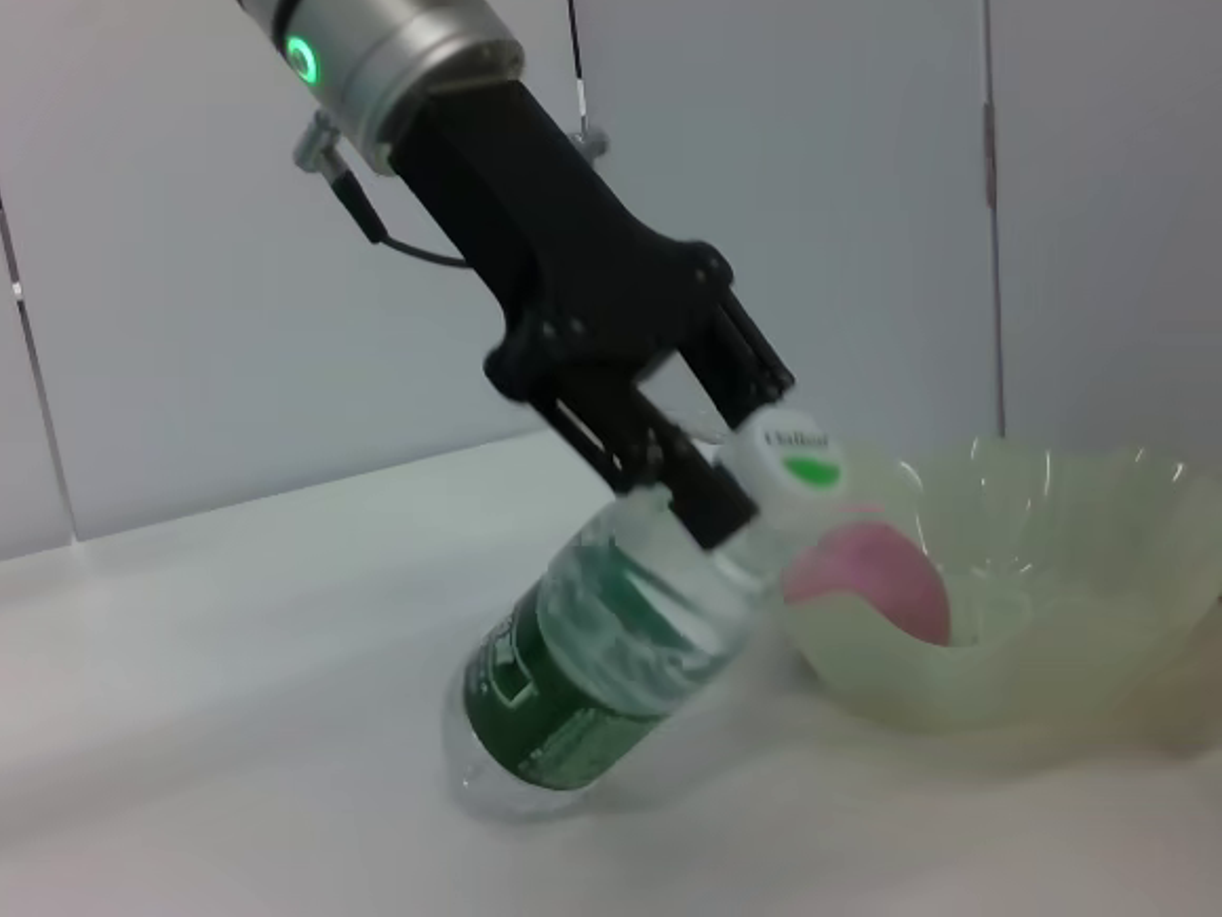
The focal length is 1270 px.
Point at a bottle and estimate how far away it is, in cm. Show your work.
Pixel: (639, 616)
Endpoints: (570, 544), (707, 681)
Size in pixels = √((707 - 570)² + (681 - 544)²) = 194 px
Real size ≈ 5.8 cm
Depth = focal length · real size / size in pixels = 1270 · 5.8 / 194 = 38.0 cm
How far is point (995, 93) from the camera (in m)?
0.589
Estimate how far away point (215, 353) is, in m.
0.856
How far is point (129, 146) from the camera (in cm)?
81.0
